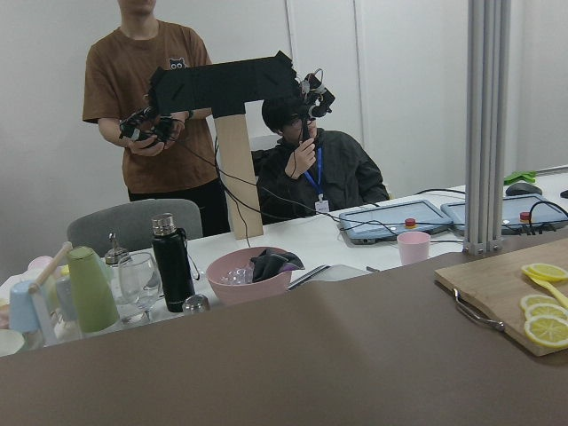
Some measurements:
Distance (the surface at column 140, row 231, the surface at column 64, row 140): 4.1 ft.
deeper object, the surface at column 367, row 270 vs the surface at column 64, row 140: The surface at column 64, row 140.
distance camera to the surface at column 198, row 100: 4.0 ft.
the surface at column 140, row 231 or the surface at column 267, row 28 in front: The surface at column 140, row 231.
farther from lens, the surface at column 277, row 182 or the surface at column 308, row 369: The surface at column 277, row 182.
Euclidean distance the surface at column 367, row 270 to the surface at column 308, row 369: 1.7 ft.
